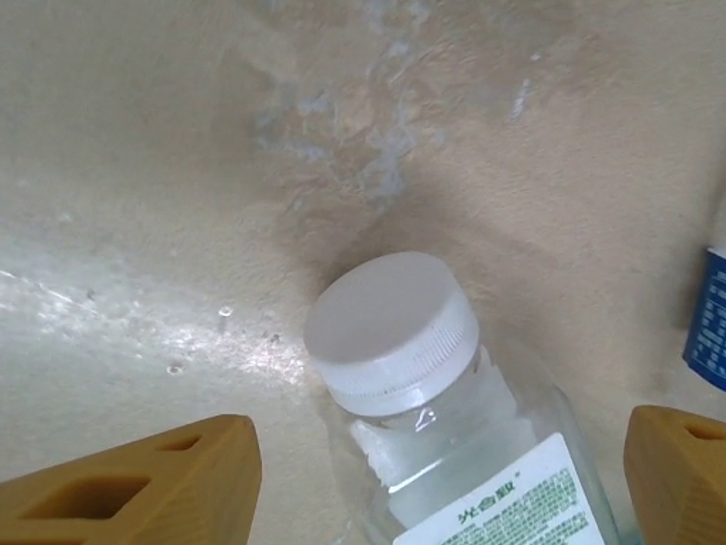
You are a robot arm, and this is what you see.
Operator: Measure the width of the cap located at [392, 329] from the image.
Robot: 3.7 cm
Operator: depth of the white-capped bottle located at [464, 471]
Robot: 14.3 cm
